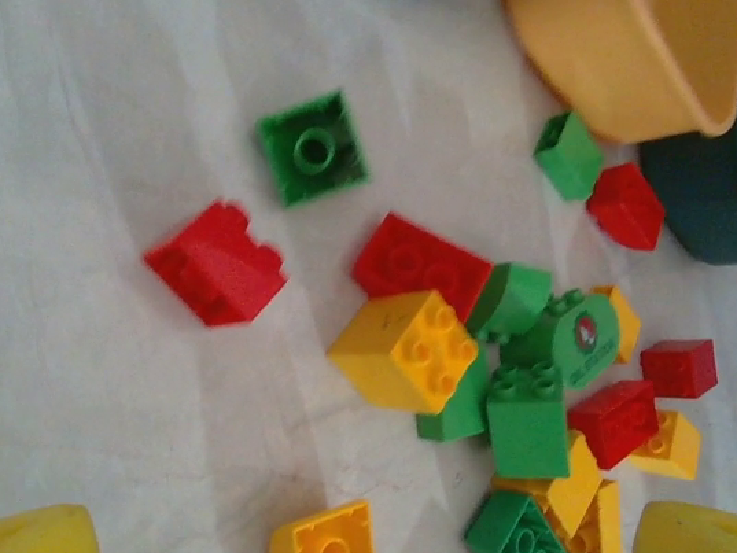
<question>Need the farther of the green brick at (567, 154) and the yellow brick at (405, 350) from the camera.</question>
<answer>The green brick</answer>
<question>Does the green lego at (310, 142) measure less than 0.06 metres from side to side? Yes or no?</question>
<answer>Yes</answer>
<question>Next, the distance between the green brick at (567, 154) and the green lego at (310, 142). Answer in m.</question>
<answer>0.168 metres</answer>
